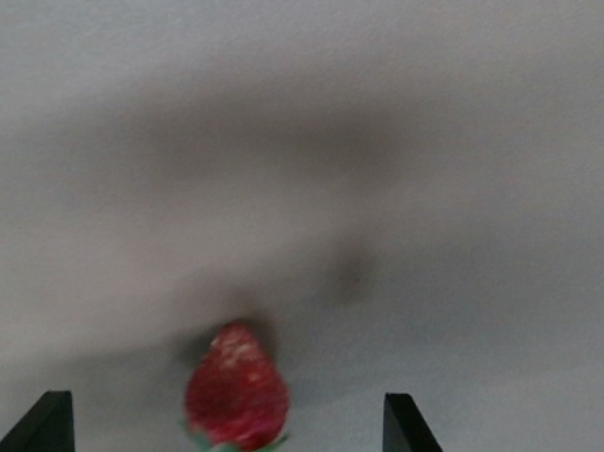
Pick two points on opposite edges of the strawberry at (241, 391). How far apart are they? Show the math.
Physical size ≈ 3.0 cm
Edges: (188, 431), (274, 368)
Size in the image = sqrt((274 - 188)^2 + (431 - 368)^2) = 107 px
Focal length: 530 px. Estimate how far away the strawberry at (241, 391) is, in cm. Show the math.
Distance = focal length * physical size / size in the image = 530 * 3.0 / 107 = 14.9 cm
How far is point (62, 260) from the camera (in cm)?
15.0
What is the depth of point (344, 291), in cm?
15.4
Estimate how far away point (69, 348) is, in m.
0.160
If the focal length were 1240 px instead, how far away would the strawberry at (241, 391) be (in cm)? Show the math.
Distance = focal length * physical size / size in the image = 1240 * 3.0 / 107 = 34.8 cm
